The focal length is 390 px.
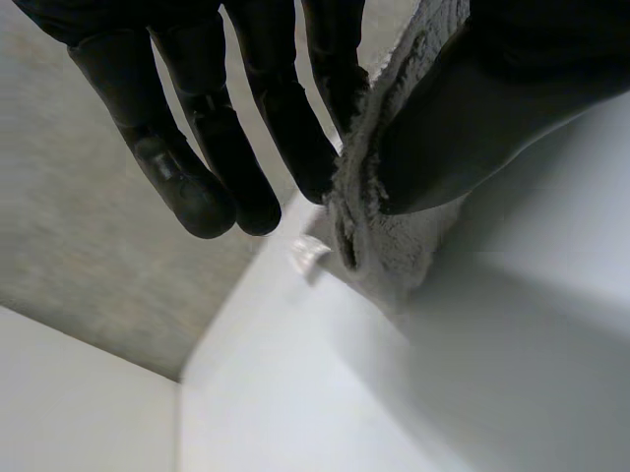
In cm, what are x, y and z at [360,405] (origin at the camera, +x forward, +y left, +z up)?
(23.6, -2.7, -10.2)

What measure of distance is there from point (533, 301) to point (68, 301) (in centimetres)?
61.3

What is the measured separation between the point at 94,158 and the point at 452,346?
54.8 cm

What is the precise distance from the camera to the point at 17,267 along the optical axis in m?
0.541

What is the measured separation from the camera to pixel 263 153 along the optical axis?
624mm

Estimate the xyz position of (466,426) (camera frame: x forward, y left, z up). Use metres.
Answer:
(0.174, -0.068, -0.085)

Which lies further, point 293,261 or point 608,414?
point 293,261

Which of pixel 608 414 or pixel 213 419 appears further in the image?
pixel 213 419

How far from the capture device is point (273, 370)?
35.6cm

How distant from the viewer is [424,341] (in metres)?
0.223

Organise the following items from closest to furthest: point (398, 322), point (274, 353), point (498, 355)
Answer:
point (498, 355) < point (398, 322) < point (274, 353)

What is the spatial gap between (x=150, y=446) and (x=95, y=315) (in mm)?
235

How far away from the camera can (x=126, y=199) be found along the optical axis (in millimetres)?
572

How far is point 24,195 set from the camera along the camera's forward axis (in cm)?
52.9

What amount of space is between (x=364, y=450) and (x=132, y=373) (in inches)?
18.87

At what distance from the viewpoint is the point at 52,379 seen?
1.527 feet

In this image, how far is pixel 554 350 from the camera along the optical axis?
0.161 m

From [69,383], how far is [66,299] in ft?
0.470

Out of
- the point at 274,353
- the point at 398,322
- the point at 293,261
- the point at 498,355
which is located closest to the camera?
the point at 498,355

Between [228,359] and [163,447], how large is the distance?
0.128m

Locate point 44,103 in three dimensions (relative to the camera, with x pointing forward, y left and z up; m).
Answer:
(0.519, 0.368, 0.184)

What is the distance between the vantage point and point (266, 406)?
0.330 metres

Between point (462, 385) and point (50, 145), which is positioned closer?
point (462, 385)
